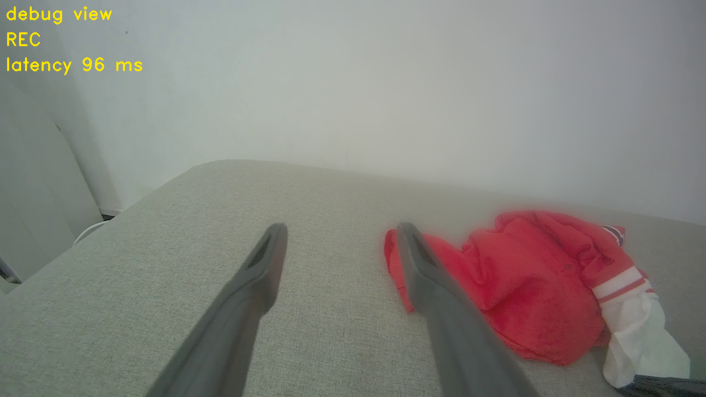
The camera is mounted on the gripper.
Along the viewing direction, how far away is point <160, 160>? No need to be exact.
Maybe 78cm.
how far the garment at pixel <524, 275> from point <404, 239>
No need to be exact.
I'd say 17cm.
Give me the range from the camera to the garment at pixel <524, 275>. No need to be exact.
Roughly 21cm from the viewpoint.
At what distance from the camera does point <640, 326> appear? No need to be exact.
The camera is 19cm from point <640, 326>.
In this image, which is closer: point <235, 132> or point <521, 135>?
Point <521, 135> is closer.
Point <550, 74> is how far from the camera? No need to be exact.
53cm from the camera.
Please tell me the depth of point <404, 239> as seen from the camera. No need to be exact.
The depth is 10cm.
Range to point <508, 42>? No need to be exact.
Somewhere near 52cm.
